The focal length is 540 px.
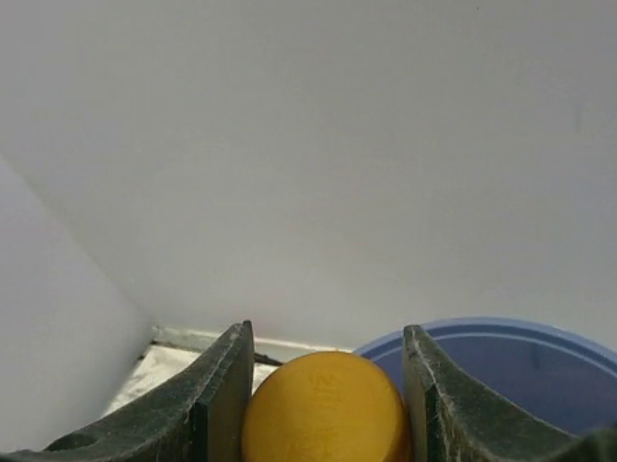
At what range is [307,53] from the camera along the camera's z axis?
425 millimetres

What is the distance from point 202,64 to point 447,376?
1.406ft

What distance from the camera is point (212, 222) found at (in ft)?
2.070

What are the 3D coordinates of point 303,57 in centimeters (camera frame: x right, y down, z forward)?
(-0.3, -13.3, 42.9)

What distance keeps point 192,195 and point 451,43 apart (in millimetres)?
341

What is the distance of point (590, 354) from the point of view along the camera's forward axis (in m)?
0.282

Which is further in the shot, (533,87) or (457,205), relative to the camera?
(457,205)

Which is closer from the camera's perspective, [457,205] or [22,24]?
[457,205]

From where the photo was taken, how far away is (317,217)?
55.0 cm

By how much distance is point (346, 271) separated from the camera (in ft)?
1.947

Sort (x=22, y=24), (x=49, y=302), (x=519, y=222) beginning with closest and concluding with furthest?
(x=519, y=222), (x=22, y=24), (x=49, y=302)

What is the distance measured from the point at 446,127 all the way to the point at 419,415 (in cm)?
33.9

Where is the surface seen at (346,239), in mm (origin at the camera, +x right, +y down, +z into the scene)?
(39, 10, 556)

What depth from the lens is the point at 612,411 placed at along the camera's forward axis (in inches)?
11.05

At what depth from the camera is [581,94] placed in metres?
0.353

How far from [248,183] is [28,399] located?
17.32 inches

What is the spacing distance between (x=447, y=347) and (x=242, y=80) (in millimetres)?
281

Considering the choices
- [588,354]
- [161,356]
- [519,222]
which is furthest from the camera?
[161,356]

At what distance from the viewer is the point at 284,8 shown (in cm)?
40.8

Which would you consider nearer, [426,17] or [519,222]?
[426,17]

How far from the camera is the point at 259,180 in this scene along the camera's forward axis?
1.798ft

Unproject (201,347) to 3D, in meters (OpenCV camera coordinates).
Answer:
(-0.158, 0.174, 0.811)

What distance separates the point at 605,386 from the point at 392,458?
0.743ft
